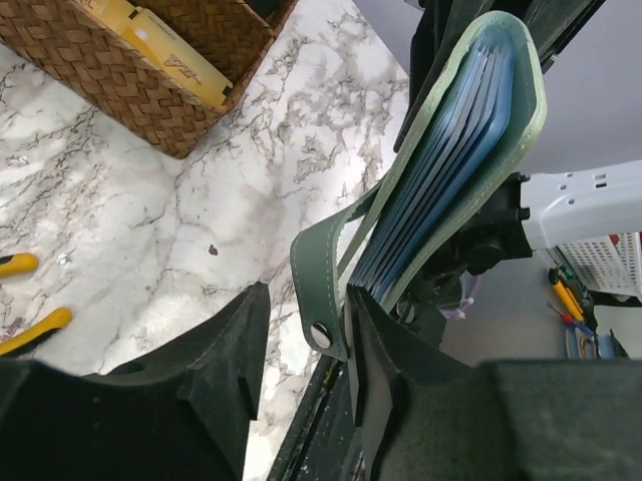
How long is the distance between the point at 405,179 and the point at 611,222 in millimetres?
328

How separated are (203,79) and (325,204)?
0.169m

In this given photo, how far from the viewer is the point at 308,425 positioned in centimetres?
34.7

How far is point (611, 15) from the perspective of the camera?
1.632 feet

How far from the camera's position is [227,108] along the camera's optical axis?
27.3 centimetres

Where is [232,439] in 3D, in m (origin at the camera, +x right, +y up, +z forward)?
(-0.022, -0.046, 0.093)

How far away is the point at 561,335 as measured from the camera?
0.741m

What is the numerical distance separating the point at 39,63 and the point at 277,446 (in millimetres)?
332

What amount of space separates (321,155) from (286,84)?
0.285ft

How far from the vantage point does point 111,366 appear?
25.6cm

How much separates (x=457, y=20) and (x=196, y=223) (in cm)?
24.3

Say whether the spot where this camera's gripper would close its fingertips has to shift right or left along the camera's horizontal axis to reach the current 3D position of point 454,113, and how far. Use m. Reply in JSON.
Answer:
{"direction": "right", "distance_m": 0.039}

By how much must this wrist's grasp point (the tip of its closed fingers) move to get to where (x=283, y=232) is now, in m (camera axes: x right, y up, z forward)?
(-0.033, 0.031, 0.228)

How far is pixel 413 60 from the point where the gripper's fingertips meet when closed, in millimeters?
126

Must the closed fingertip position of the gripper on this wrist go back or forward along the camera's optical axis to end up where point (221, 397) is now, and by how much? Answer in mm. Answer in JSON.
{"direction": "back", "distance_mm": 66}

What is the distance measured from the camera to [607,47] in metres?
0.523

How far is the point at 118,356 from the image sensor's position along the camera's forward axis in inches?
10.25

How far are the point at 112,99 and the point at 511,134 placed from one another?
280mm

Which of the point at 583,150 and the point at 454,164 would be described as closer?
the point at 454,164

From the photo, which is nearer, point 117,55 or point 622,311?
point 117,55

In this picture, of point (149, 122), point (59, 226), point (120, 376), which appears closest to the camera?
point (120, 376)

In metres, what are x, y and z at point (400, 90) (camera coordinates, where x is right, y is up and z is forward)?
(0.115, 0.234, 0.592)

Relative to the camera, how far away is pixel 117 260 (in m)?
0.275

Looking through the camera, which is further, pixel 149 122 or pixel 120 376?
pixel 149 122

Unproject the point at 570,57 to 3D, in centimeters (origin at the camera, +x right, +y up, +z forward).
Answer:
(34.6, 26.5, 54.7)

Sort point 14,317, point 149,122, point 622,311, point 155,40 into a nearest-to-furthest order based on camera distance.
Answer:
1. point 14,317
2. point 149,122
3. point 155,40
4. point 622,311

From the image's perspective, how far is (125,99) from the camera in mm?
274
